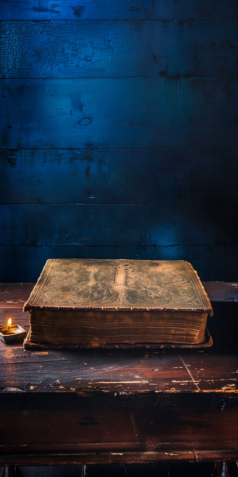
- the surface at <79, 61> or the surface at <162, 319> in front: the surface at <162, 319>
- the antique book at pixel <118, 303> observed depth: 639 millimetres
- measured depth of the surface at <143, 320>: 635 millimetres
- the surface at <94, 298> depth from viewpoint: 648 millimetres
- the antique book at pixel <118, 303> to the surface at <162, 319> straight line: 74 millimetres
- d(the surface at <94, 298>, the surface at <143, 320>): 87 millimetres
